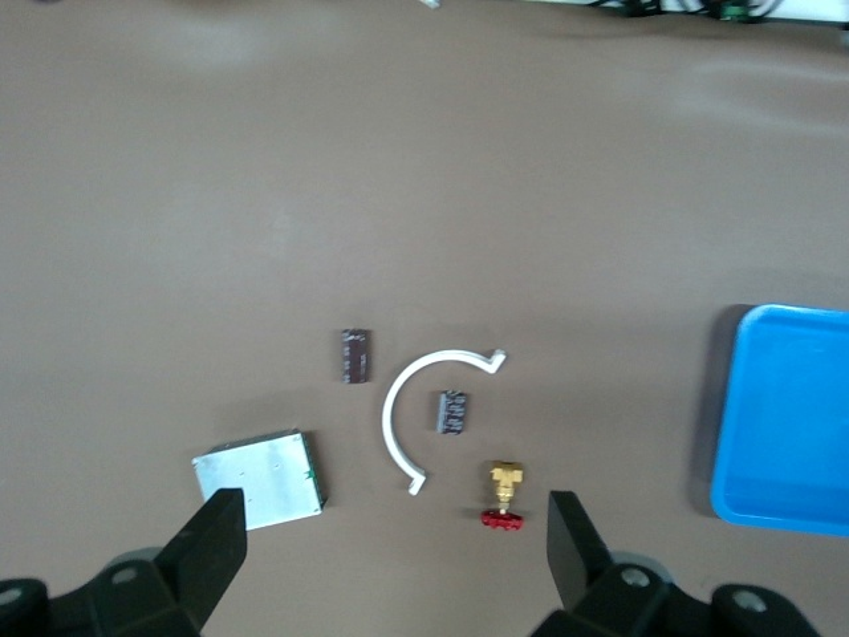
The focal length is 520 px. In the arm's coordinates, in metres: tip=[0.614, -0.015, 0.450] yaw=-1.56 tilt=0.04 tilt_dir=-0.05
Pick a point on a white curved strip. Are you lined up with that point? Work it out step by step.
White curved strip: at (472, 358)
Spot straight below the gripper: (419, 361)
Gap right in the image ≈ 0.061 m
Gap up in the image ≈ 0.001 m
Image right, in the arm's axes = (cos(yaw), sin(yaw)) = (cos(-1.56), sin(-1.56)) = (0.011, -1.000)
Image up, in the arm's axes = (-sin(yaw), cos(yaw)) = (1.000, 0.011)
Move = gap right * image right + gap up * image up = 0.061 * (0.011, -1.000) + 0.001 * (1.000, 0.011) = (0.002, -0.061) m
Goal = tip + move = (0.614, -0.015) + (0.002, -0.061) = (0.616, -0.076) m
Length of the move = sqrt(0.002^2 + (-0.061)^2) = 0.061 m
Lined up (within 0.02 m)? 0.061 >= 0.02, so no
